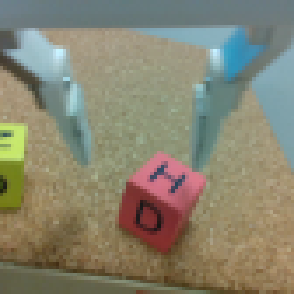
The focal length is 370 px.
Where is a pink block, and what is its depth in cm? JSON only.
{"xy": [159, 201], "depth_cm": 19.3}
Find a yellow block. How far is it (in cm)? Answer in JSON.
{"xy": [12, 190], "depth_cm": 20.1}
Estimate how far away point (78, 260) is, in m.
0.192
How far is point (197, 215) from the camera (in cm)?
23.7
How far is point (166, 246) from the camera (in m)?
0.203
